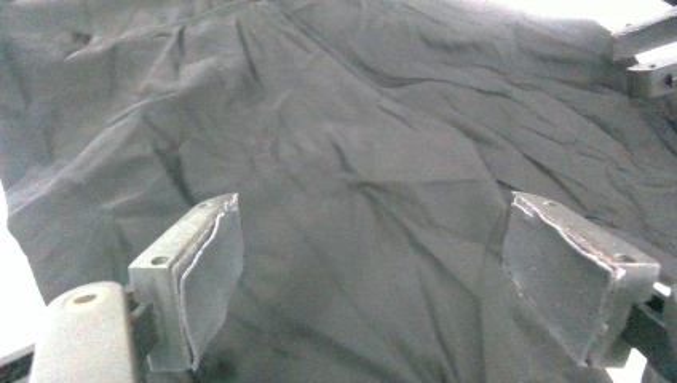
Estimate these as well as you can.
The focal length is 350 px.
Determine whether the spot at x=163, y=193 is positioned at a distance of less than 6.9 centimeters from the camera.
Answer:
no
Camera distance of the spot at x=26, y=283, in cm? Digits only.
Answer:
13.9
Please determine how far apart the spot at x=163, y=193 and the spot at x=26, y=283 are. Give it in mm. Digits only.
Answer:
62
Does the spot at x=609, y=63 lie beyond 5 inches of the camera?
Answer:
yes
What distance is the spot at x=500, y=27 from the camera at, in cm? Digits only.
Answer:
28.7
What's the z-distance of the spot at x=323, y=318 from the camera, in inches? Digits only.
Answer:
6.0
